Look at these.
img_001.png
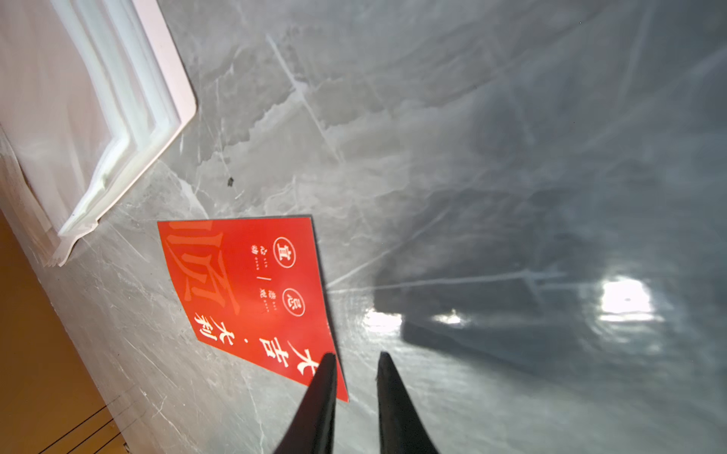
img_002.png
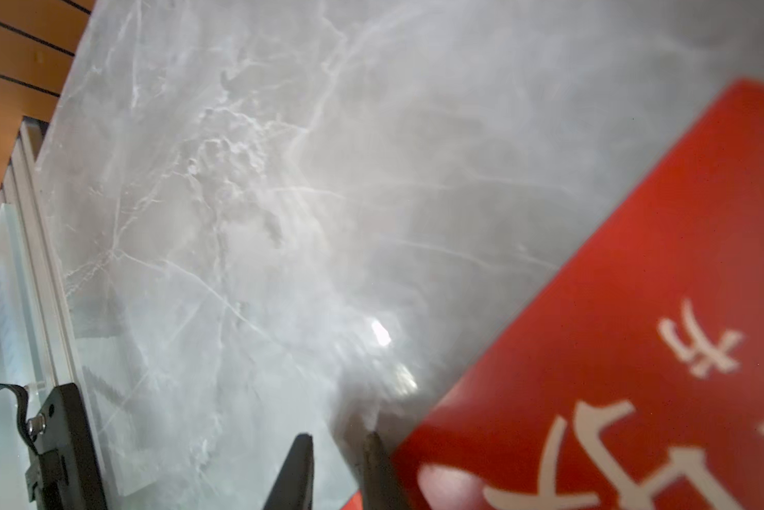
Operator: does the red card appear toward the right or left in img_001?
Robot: left
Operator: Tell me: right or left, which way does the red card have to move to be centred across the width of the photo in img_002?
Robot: left
